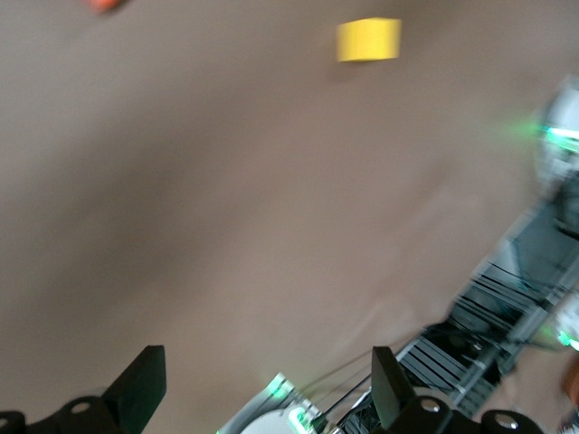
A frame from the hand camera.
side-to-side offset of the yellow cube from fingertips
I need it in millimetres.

right 110

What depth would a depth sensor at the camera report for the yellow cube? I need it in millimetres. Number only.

470

